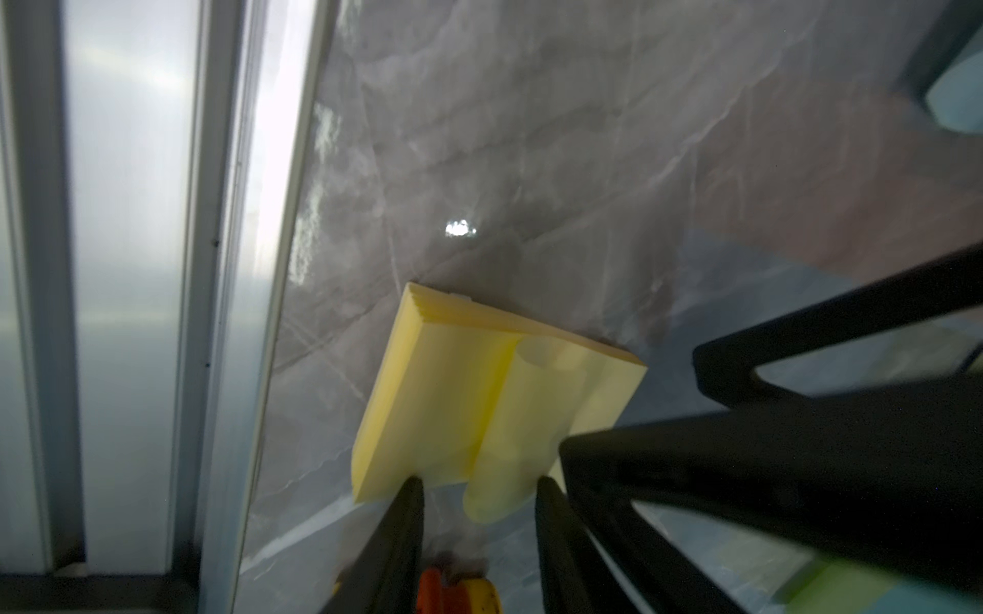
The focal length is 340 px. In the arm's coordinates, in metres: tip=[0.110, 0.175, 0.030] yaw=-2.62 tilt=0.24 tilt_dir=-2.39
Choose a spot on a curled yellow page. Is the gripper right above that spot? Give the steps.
Curled yellow page: at (526, 424)
Going straight down, the gripper lands at: (478, 477)
Gap right in the image ≈ 0.012 m
Gap up in the image ≈ 0.019 m
Image right, in the arm's axes = (cos(yaw), sin(yaw)) = (cos(-2.62), sin(-2.62)) = (-0.867, -0.498)
Image up, in the arm's axes = (-sin(yaw), cos(yaw)) = (0.498, -0.867)
Move = gap right × image right + gap up × image up = 0.012 × (-0.867, -0.498) + 0.019 × (0.498, -0.867) = (-0.001, -0.022) m
Target = tip + move = (0.110, 0.175) + (-0.001, -0.022) = (0.109, 0.153) m
Length of the move = √((-0.001)² + (-0.022)²) = 0.022 m
Lined up (within 0.02 m)? 0.022 ≥ 0.02, so no
